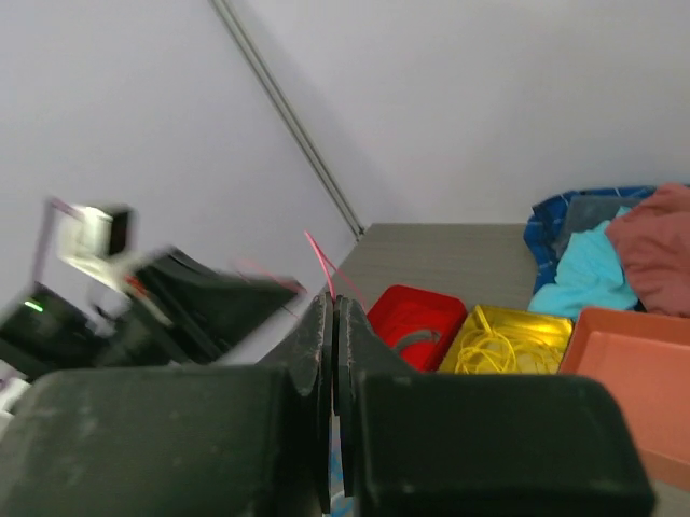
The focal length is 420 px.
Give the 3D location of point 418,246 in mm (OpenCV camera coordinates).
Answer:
(174, -29, 1023)

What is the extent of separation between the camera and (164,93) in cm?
85.1

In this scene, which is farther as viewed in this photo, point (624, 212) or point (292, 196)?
point (292, 196)

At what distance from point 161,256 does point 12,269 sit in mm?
548

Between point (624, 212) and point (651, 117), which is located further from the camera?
point (624, 212)

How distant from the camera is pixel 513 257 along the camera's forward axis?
0.844m

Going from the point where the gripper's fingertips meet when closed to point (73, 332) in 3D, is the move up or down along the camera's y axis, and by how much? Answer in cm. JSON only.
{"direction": "down", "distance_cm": 4.0}

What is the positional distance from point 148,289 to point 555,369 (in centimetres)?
57.4

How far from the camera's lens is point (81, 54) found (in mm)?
748

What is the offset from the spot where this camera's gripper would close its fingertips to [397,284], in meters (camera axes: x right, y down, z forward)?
(0.107, 0.037, 0.722)

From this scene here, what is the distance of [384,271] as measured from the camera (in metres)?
1.012

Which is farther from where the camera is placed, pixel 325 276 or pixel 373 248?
pixel 325 276

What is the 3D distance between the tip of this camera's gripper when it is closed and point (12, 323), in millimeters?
284

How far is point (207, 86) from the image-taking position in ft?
2.992

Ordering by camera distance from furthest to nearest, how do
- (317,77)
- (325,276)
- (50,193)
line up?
(325,276) → (317,77) → (50,193)

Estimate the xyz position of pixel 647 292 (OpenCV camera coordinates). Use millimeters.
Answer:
(415, 47, 577)

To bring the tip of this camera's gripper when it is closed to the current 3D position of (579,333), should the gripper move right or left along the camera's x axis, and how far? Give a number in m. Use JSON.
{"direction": "right", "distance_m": 0.341}

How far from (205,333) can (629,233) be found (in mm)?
587

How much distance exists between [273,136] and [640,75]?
0.747m

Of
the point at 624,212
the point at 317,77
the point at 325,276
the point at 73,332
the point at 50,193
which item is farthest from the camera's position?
the point at 325,276

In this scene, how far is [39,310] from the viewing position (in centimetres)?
31.1

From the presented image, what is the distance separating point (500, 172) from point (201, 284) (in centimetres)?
69.3

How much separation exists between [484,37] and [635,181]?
1.146 ft

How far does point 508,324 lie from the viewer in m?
0.709

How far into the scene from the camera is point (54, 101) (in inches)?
28.55

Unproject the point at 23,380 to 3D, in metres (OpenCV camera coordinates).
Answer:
(-0.251, 0.095, 0.324)

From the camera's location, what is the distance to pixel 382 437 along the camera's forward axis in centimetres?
3.3
